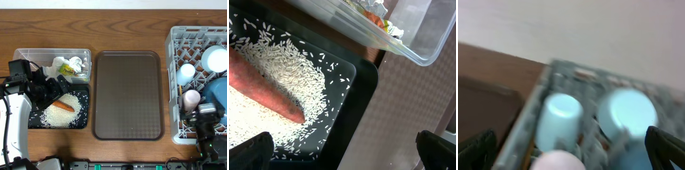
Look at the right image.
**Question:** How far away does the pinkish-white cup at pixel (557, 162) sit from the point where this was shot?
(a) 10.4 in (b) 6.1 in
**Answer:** (b) 6.1 in

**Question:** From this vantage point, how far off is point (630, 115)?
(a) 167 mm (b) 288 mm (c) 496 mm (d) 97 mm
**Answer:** (b) 288 mm

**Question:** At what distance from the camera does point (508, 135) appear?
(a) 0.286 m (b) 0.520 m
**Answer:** (a) 0.286 m

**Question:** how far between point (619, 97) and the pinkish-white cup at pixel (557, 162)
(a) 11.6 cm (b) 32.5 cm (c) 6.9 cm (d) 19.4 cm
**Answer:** (d) 19.4 cm

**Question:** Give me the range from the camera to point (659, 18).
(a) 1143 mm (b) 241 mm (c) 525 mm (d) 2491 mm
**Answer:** (c) 525 mm

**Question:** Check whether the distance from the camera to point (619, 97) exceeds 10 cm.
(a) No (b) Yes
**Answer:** (b) Yes

